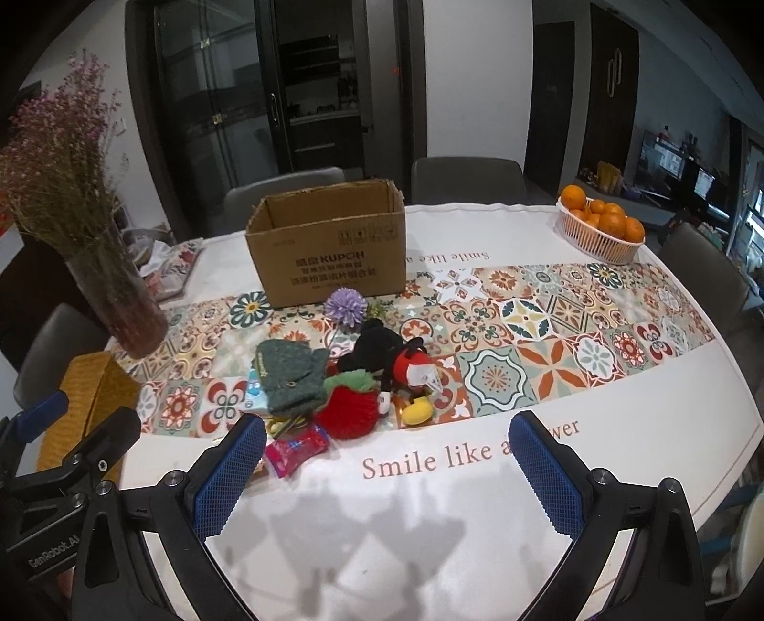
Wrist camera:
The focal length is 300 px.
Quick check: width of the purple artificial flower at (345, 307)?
Something like 2.3 inches.

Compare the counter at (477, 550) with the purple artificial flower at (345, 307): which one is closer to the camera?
Looks like the counter.

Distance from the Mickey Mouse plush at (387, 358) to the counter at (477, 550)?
Estimated: 9.4 inches.

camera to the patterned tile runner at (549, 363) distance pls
Somewhere near 14.8 inches.

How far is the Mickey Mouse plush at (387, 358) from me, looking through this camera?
13.4 inches.

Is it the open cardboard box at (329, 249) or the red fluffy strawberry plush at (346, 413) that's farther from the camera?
The open cardboard box is further.

